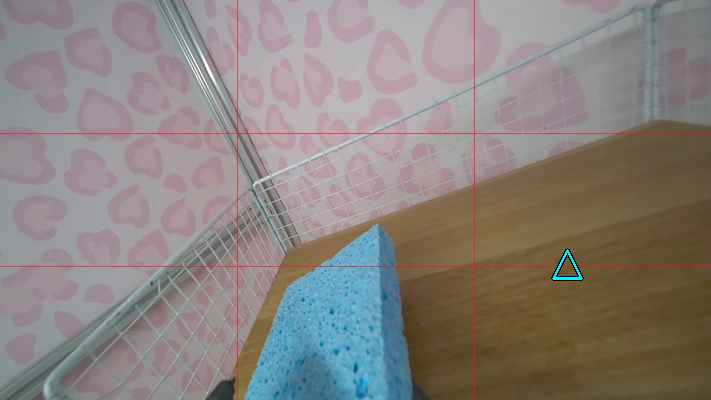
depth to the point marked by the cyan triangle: 12.8 centimetres
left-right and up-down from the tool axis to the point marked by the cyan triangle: right: 11.6 centimetres, up: 1.9 centimetres
